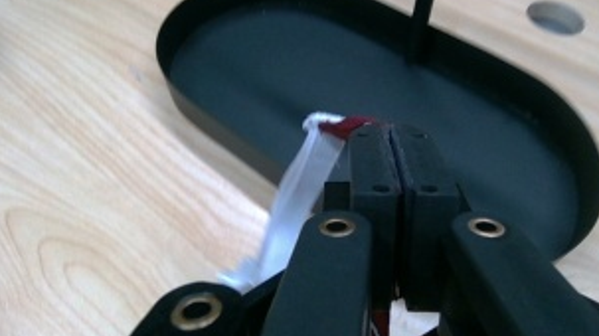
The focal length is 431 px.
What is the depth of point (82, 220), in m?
0.228
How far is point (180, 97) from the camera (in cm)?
25.4
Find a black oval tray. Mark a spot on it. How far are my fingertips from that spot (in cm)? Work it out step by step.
Where the fingertips would meet: pixel (385, 168), depth ≈ 11.2 cm
Black oval tray: pixel (269, 56), depth ≈ 31.4 cm
Forward = object depth − fingertip depth = 31.4 − 11.2 = 20.2 cm
Right of the fingertips ≈ -6.8 cm
Down from the fingertips ≈ -7.1 cm
Total distance = √(forward² + right² + down²) = √(20.2² + (-6.8)² + (-7.1)²) = 22.5 cm
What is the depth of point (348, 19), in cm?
33.7
